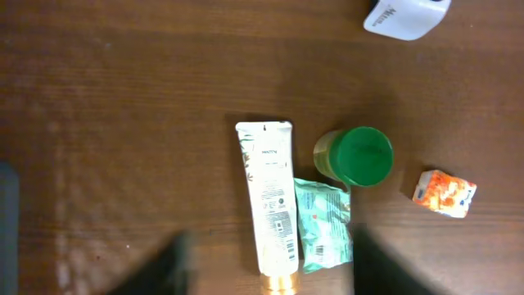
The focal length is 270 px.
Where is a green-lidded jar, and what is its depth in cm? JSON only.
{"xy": [352, 152], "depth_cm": 28.9}
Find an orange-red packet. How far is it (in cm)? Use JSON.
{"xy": [444, 192], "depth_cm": 36.5}
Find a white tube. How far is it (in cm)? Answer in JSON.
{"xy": [264, 136], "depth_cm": 33.9}
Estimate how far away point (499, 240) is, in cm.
40.8
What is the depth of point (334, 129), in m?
0.376
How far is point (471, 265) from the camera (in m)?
0.401
